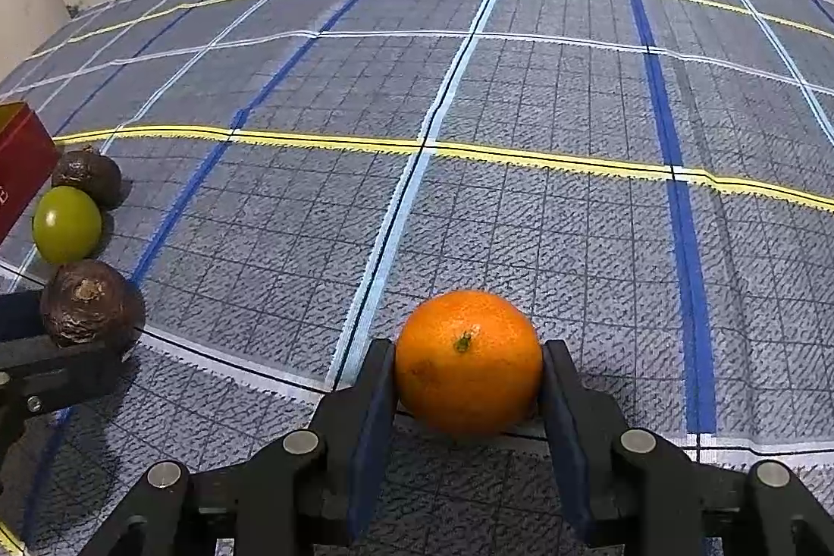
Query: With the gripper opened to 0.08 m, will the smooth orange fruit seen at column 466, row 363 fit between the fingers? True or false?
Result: true
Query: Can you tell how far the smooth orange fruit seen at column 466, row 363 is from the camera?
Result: about 0.102 m
